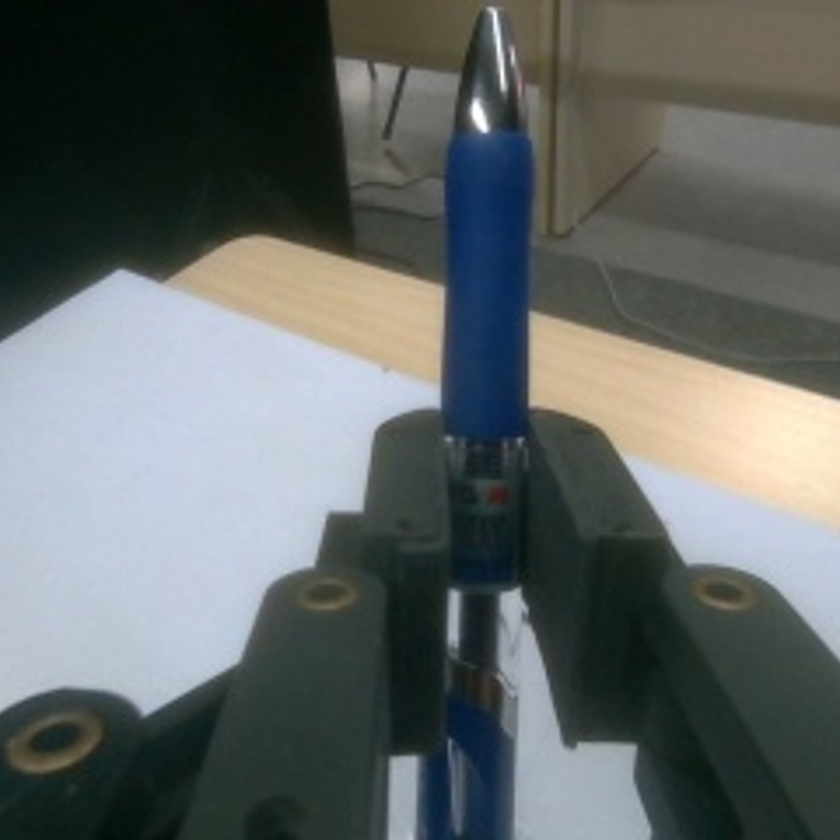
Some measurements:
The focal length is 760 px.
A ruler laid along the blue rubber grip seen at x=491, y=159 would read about 3.4 cm.
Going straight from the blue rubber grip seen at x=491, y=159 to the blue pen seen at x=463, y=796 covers 7.4 cm.
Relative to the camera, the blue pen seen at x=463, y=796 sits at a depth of 8.9 cm.
